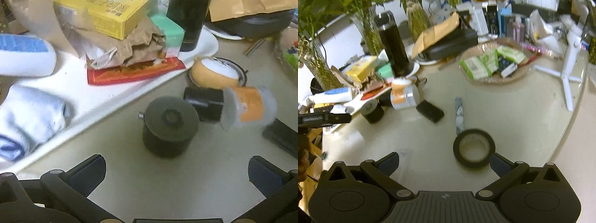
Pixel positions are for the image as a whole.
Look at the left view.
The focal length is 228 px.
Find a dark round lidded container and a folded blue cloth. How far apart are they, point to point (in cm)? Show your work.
Dark round lidded container: at (170, 126), depth ≈ 22.9 cm
Folded blue cloth: at (26, 122), depth ≈ 19.3 cm
Difference in the image plane ≈ 14.5 cm
Depth difference = 22.9 - 19.3 = 3.6 cm
Straight-line distance = √(difference in the image plane² + depth difference²) = √(14.5² + 3.6²) = 14.9 cm
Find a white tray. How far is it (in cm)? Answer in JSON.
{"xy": [106, 97], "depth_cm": 27.9}
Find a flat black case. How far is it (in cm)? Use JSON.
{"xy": [286, 137], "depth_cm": 28.1}
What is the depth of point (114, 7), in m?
0.24
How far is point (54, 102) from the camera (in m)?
0.22
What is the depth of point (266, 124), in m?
0.28
